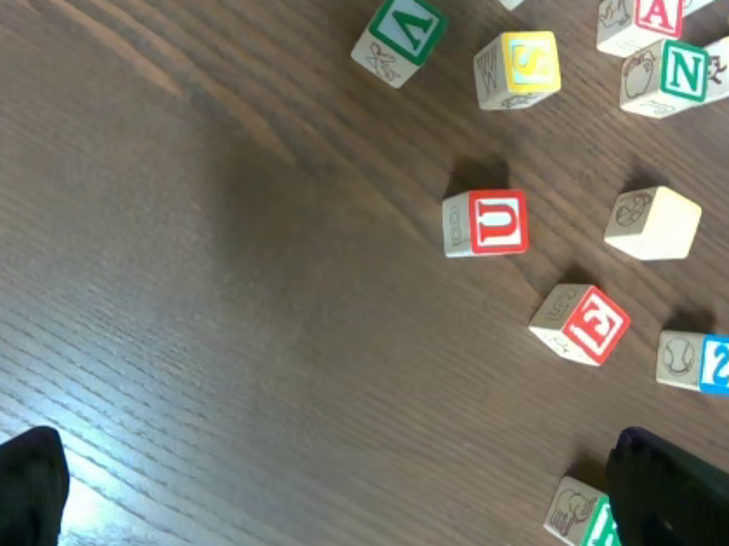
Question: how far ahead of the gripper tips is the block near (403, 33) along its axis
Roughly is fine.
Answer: 0.21 m or so.

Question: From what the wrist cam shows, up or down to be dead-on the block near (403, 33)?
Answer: Nudge it up.

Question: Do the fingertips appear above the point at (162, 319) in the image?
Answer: No.

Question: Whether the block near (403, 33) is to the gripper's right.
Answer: Yes.

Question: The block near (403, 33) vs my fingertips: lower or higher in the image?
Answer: The block near (403, 33) is higher in the image.

